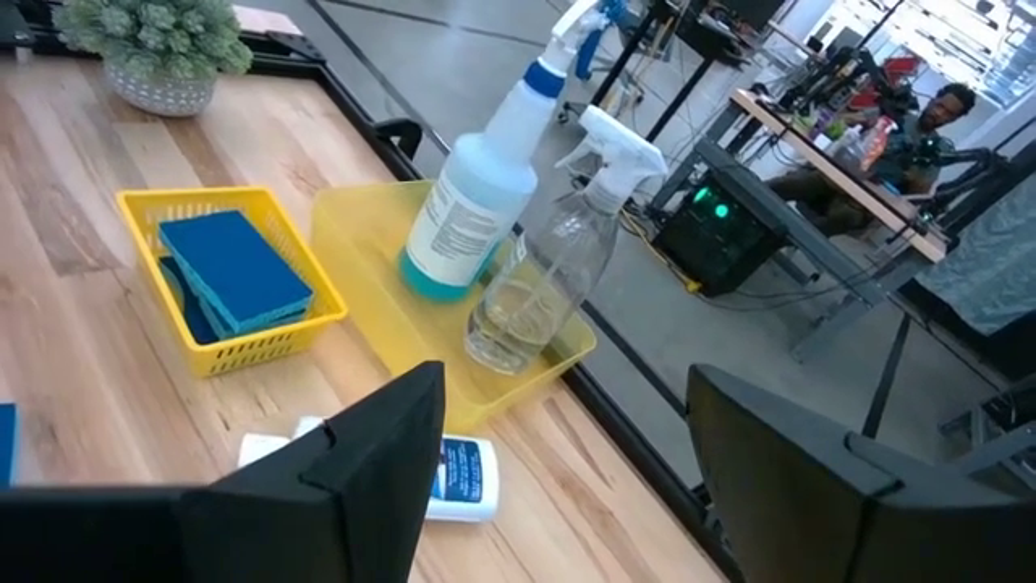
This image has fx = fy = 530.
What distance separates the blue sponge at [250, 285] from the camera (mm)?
Its depth is about 389 millimeters.
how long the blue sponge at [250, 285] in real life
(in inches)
around 4.2 inches
